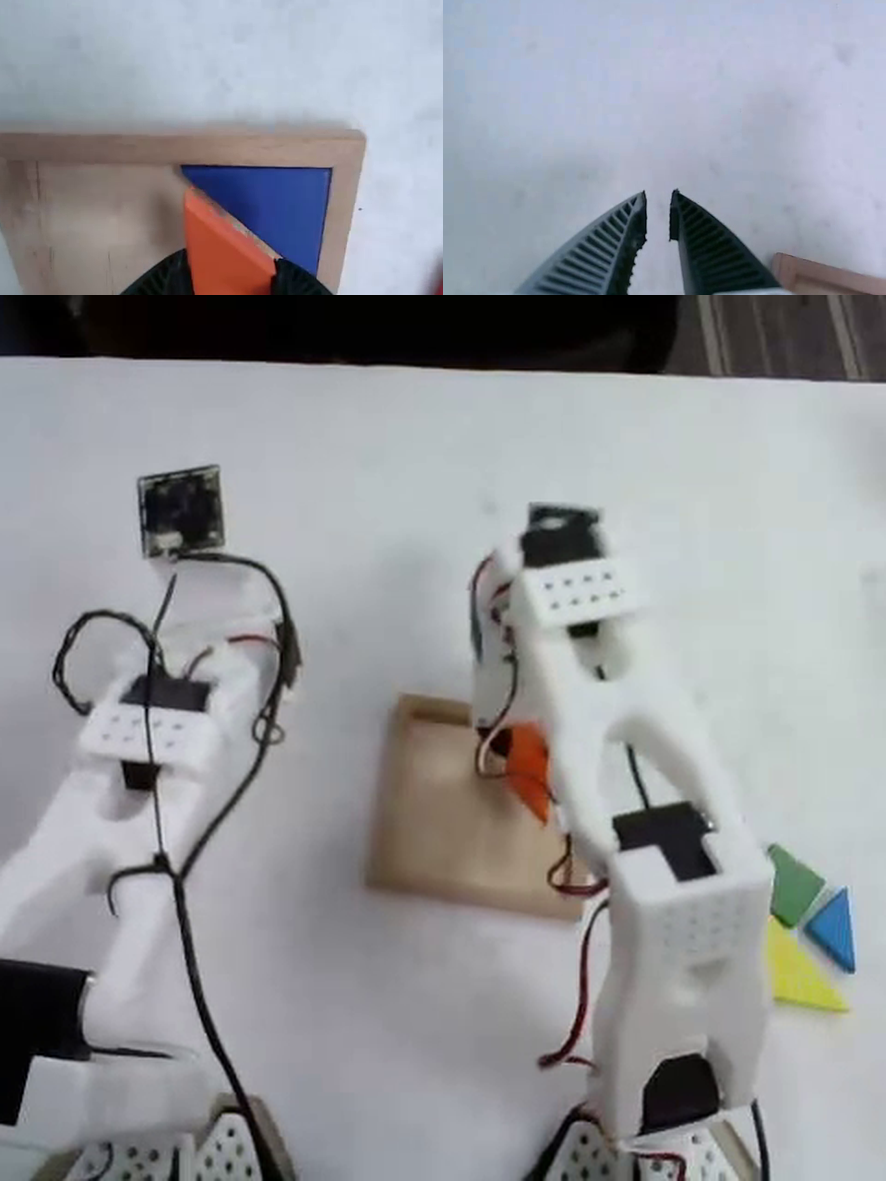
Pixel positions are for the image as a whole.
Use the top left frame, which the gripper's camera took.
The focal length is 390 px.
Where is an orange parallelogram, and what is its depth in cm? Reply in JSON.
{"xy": [229, 294], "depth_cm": 12.4}
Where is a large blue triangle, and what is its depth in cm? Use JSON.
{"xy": [276, 208], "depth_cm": 13.8}
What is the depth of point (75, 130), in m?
0.128
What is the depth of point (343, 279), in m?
0.171
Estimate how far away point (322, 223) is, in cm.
14.2
